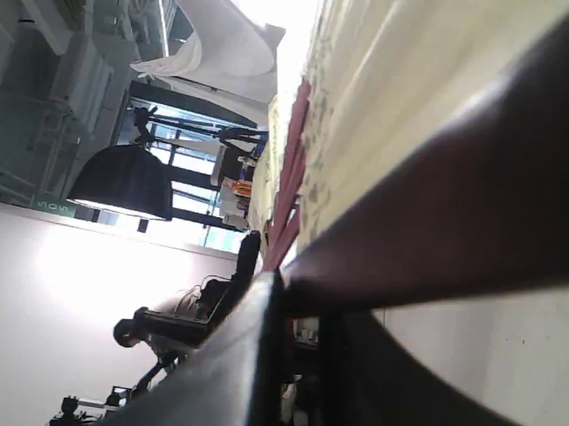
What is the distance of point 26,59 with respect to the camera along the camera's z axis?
4440 mm

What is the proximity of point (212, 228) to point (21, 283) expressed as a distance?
153.4 centimetres

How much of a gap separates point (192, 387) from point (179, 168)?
4412mm

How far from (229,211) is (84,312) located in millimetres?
1192

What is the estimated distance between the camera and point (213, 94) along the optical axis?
294.5 centimetres

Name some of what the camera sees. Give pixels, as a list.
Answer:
- dark bar [480,225]

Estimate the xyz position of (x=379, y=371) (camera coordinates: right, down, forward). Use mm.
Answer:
(13, 22, 75)

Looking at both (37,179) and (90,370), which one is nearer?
(90,370)

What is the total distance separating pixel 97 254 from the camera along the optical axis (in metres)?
3.837

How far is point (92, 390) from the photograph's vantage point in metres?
3.613

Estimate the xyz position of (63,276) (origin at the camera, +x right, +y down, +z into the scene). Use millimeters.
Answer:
(-1511, 427, 3747)

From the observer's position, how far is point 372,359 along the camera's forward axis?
0.258ft

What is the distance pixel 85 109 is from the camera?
529.8 cm

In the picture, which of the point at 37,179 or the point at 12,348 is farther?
the point at 37,179

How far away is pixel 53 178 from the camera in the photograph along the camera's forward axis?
16.119 ft

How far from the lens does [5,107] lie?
14.012 ft

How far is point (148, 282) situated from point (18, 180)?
5.786ft

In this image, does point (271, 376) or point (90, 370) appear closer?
point (271, 376)
